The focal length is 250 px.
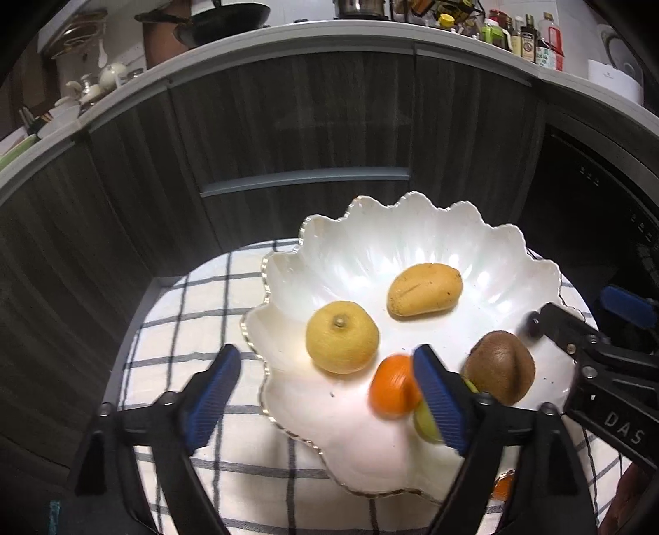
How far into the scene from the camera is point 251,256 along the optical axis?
322mm

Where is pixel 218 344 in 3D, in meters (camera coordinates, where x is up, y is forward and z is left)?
(-0.065, 0.233, 0.109)

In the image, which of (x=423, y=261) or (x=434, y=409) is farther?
(x=423, y=261)

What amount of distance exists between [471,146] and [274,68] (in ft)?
1.742

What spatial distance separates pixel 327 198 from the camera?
0.672 m

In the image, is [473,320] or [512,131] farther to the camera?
[512,131]

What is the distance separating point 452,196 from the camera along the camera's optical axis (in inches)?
25.65

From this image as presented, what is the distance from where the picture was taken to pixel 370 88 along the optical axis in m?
0.451

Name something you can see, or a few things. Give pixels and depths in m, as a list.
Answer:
- tangerine (391,387): 0.146 m
- white bowl (412,230): 0.272 m

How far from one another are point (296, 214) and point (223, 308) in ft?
1.633

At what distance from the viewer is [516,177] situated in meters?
0.576

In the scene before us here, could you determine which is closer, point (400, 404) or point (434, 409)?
point (434, 409)

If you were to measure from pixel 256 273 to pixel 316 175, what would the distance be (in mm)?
421

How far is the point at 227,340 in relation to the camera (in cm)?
23.6

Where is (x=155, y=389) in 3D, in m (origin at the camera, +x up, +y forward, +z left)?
(-0.110, 0.195, 0.173)

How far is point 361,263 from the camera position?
26.5 centimetres

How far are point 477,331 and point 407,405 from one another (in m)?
0.123

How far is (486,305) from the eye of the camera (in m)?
0.229
